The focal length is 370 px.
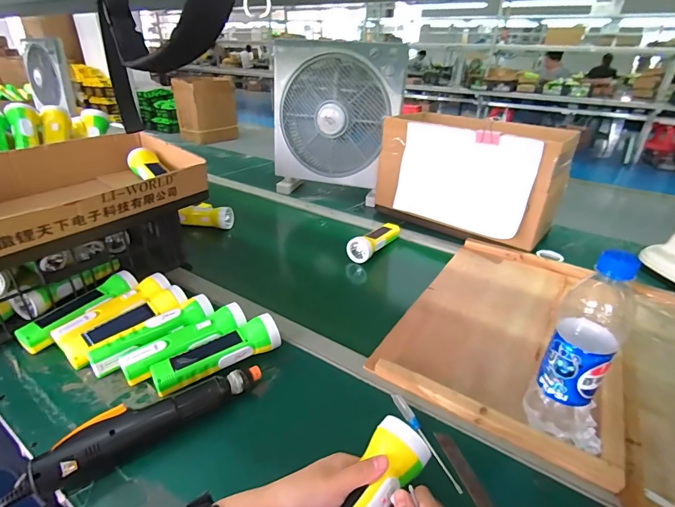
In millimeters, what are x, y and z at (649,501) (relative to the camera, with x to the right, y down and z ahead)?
(308, 244, 365)

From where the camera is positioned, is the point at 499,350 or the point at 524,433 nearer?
the point at 524,433

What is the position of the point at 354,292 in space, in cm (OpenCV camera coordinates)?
(5.8, 13.5, 127.8)

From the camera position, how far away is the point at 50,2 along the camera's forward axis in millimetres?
1330

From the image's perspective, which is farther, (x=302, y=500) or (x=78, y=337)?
(x=78, y=337)

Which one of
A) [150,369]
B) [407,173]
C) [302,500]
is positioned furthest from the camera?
[407,173]

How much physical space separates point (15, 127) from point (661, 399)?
1.152 metres

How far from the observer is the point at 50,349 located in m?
0.551

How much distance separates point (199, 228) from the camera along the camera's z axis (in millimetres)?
991

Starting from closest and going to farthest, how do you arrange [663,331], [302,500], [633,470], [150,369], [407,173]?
1. [302,500]
2. [633,470]
3. [150,369]
4. [663,331]
5. [407,173]

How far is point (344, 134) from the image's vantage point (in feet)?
3.586

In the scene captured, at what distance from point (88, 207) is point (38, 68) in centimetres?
227.6

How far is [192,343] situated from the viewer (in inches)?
20.50

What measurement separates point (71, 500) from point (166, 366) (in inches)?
6.28

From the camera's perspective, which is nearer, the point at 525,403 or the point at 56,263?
the point at 525,403

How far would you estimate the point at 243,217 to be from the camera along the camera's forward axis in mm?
962

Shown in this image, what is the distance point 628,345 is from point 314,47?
0.990 meters

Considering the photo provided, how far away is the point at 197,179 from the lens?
68.2 centimetres

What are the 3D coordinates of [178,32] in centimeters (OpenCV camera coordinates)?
(-18.4, -25.6, 42.8)

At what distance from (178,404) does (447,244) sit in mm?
676

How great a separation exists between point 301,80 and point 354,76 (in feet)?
0.525

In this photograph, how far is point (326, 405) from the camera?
0.471m

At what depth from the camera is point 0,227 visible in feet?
1.470
